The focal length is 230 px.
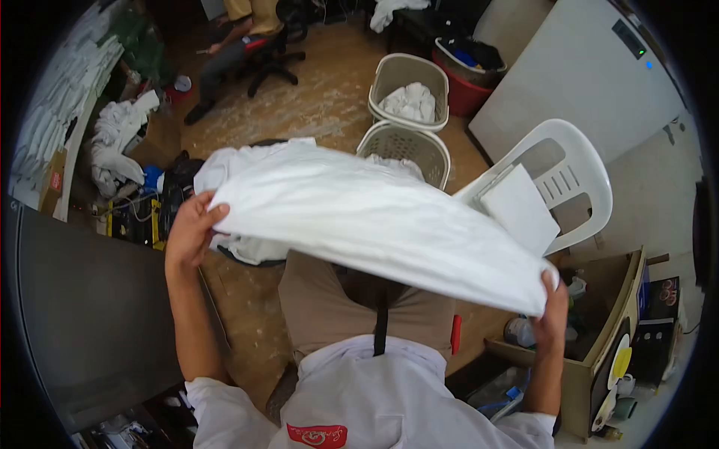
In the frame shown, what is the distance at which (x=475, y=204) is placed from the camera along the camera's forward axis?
0.604 m

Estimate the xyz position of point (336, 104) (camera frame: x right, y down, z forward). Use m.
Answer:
(-0.139, -0.766, 1.211)

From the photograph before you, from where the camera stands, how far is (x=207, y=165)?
61.4 cm

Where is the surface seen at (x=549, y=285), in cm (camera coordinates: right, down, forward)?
(29.4, 8.1, 26.0)

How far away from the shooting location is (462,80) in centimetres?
93.9

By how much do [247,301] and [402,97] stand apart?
3.959 ft

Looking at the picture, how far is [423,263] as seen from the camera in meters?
0.269

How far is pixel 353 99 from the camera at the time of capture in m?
1.223

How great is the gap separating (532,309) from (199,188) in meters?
0.879

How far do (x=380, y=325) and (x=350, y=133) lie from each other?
3.314 ft

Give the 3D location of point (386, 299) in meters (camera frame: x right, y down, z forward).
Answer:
(0.112, 0.283, 0.958)

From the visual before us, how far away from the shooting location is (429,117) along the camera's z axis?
2.925ft

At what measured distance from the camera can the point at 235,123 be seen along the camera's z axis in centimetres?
113.2

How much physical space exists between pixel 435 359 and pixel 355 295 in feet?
1.622

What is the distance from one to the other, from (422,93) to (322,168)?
0.846m

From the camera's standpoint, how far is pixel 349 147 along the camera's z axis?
3.739ft

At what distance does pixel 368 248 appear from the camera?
0.273m

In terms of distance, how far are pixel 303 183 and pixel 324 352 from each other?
35.8 cm
